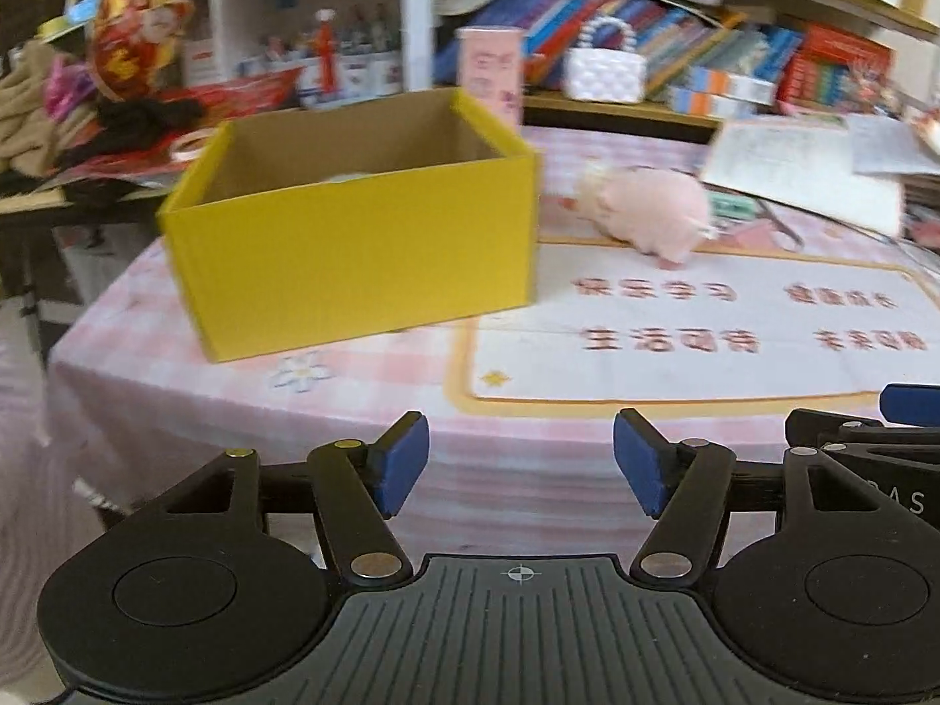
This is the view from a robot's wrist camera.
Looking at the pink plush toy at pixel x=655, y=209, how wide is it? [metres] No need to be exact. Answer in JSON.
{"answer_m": 0.08}
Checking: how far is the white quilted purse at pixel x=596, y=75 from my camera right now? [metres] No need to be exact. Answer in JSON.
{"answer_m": 0.72}
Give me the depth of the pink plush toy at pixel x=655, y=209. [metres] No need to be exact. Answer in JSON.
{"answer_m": 0.41}
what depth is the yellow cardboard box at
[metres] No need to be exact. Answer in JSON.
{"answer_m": 0.28}
